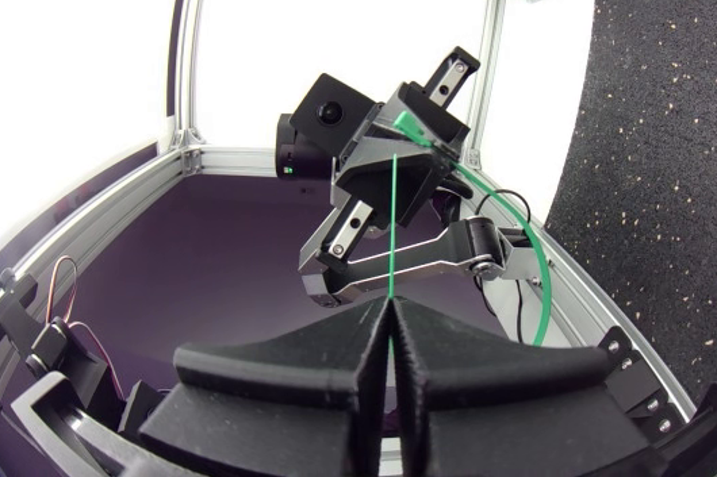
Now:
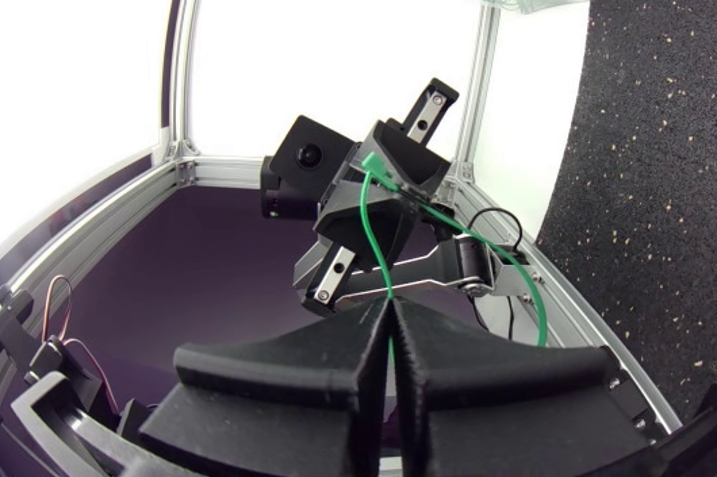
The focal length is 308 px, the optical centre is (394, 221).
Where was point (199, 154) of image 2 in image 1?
[205, 143]
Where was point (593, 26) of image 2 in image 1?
[598, 13]
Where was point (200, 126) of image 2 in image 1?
[205, 116]
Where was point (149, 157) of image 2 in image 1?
[155, 145]
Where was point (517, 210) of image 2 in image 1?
[524, 193]
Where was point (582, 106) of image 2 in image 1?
[589, 90]
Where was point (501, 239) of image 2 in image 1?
[509, 223]
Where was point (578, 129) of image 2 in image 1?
[585, 113]
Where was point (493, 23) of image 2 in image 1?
[498, 10]
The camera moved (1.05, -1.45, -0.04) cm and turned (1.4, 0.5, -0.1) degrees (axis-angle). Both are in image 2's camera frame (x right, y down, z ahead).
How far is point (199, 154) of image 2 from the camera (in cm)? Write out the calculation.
Match in image 1: (205, 143)
Lens distortion: too large to triangulate
Depth: about 67.2 cm
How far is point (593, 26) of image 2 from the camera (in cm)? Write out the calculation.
Match in image 1: (598, 13)
Lens distortion: too large to triangulate
Depth: about 30.5 cm
